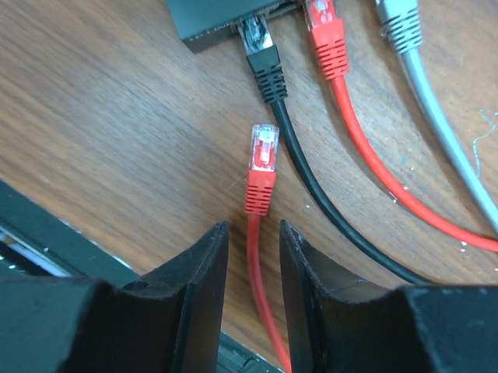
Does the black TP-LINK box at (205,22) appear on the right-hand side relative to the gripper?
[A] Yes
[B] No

[B]

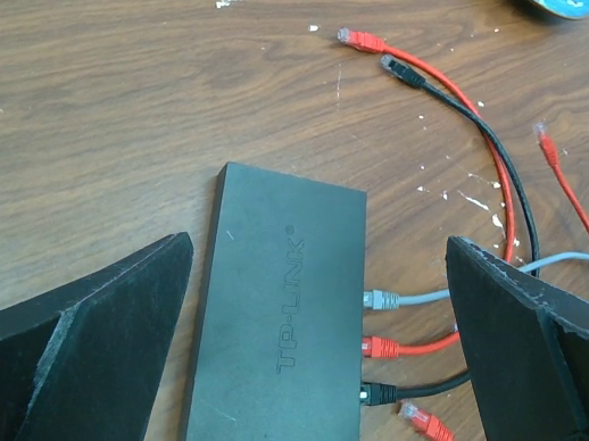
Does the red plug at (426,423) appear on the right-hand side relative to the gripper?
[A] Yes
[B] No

[A]

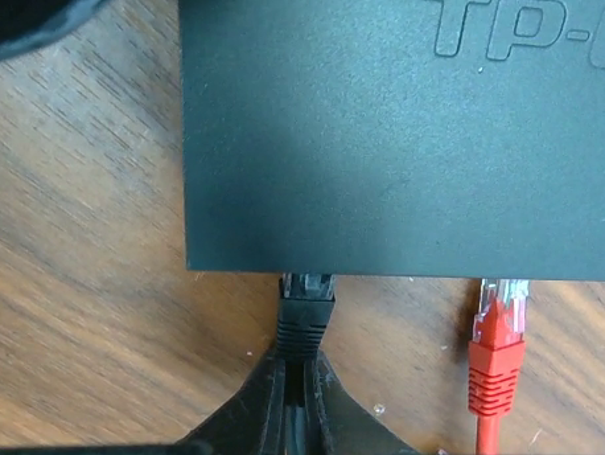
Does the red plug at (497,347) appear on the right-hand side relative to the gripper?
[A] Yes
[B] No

[A]

